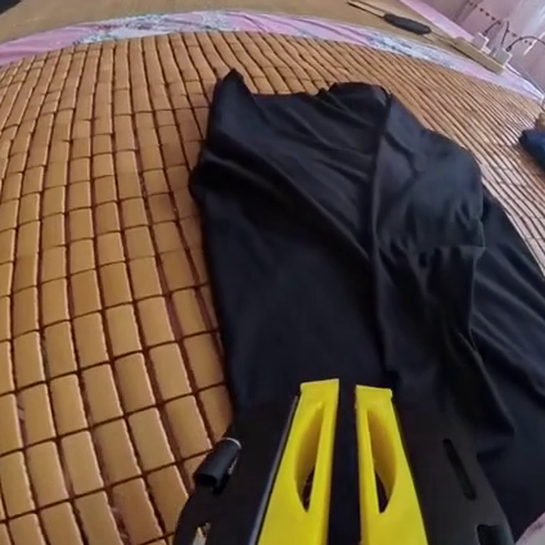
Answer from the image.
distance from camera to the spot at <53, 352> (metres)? About 0.264 m.
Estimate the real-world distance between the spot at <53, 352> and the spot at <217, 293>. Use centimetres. Around 14.2 cm, point to point.
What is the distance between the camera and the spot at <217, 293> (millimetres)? It's 303 mm away.
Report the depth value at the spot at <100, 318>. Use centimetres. 28.8 cm, roughly.
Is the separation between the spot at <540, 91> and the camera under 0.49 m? No.
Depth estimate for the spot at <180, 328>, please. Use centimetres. 29.2 cm from the camera.
